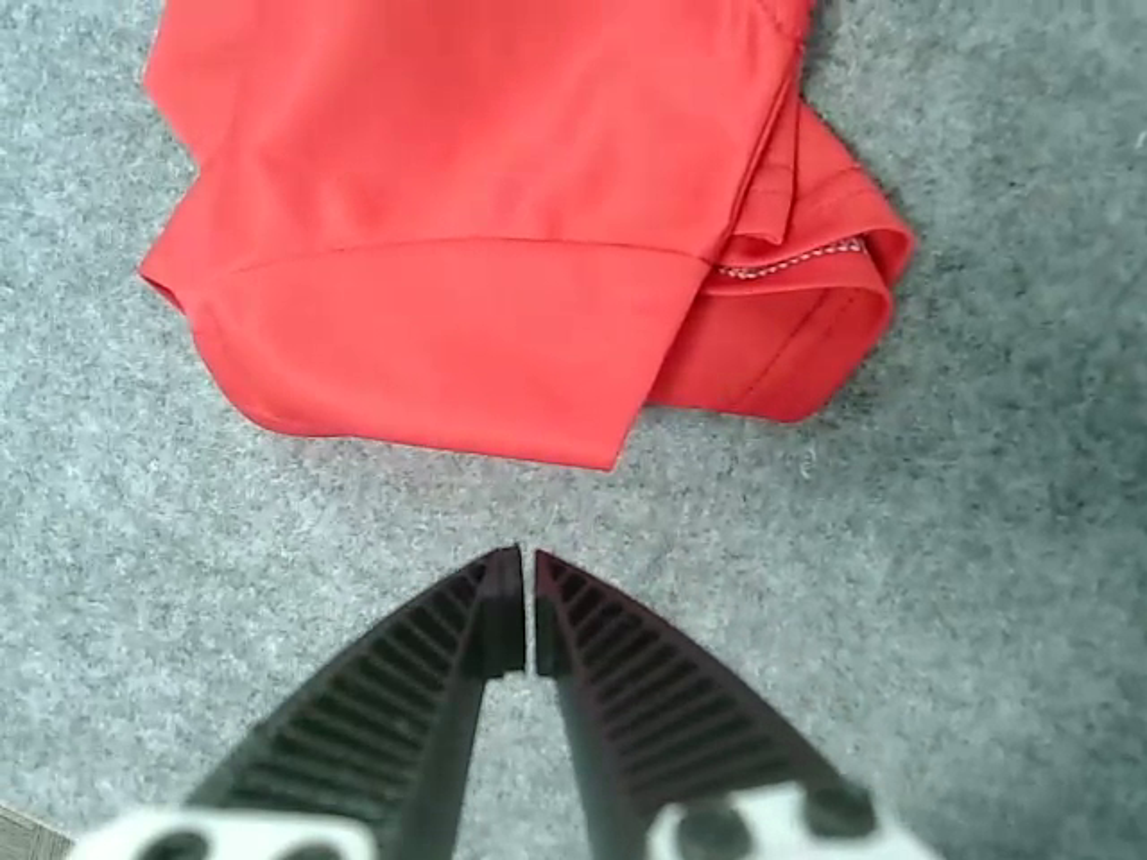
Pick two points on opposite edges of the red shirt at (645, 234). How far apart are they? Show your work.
True span ~ 18.6 cm
Endpoints: (162, 234), (909, 234)
Span in pixels = 909 - 162 = 747 px
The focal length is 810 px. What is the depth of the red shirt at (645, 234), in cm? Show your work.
Depth = focal length * true span / span in pixels = 810 * 18.6 / 747 = 20.2 cm
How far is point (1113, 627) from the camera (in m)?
0.198
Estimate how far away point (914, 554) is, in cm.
20.4
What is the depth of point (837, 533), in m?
0.207
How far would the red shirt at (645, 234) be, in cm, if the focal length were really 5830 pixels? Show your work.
Depth = focal length * true span / span in pixels = 5830 * 18.6 / 747 = 145.2 cm
